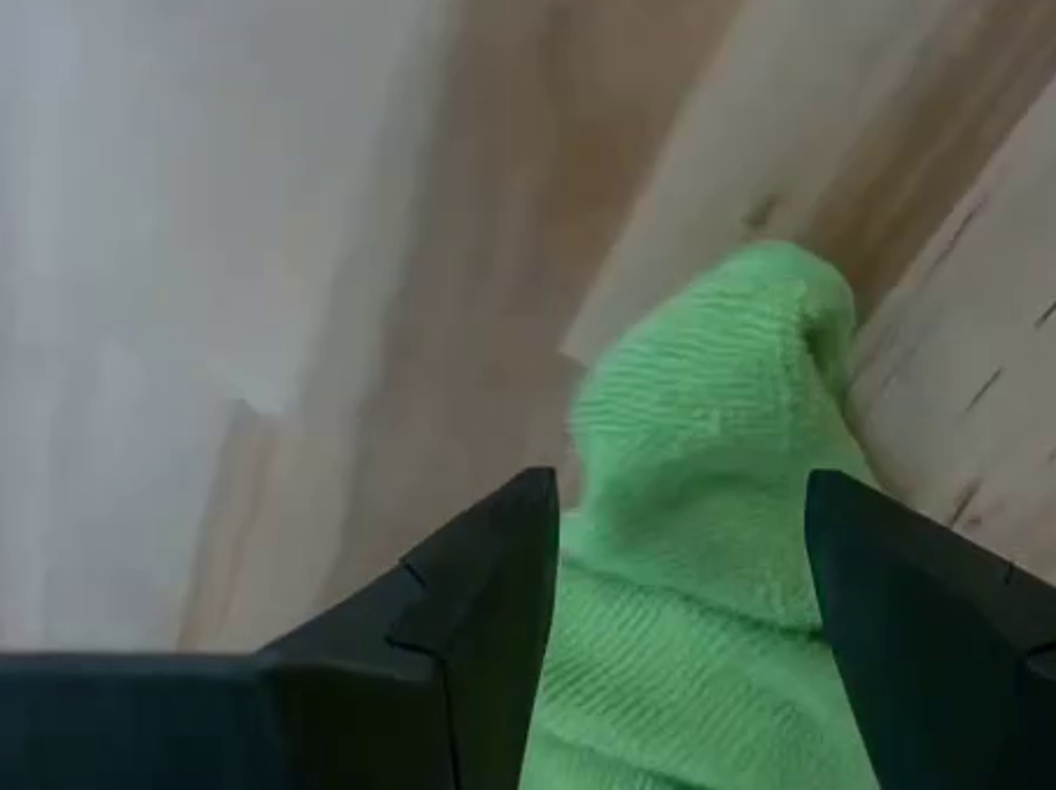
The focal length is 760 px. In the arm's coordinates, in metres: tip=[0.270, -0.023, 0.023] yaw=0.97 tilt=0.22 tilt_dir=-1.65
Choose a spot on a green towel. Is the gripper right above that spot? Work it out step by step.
Green towel: at (693, 695)
Where the gripper would land: (702, 457)
Offset right in the image: about 0.001 m
Offset up in the image: about -0.053 m
Image right, in the arm's axes = (cos(yaw), sin(yaw)) = (cos(0.97), sin(0.97)) = (0.565, 0.825)
Image up, in the arm's axes = (-sin(yaw), cos(yaw)) = (-0.825, 0.565)
Move = offset right * image right + offset up * image up = 0.001 * (0.565, 0.825) + (-0.053) * (-0.825, 0.565) = (0.044, -0.029) m
Target = tip + move = (0.270, -0.023) + (0.044, -0.029) = (0.314, -0.052) m
Distance to move = sqrt(0.044^2 + (-0.029)^2) = 0.053 m
Lined up (within 0.02 m)? 0.053 >= 0.02, so no
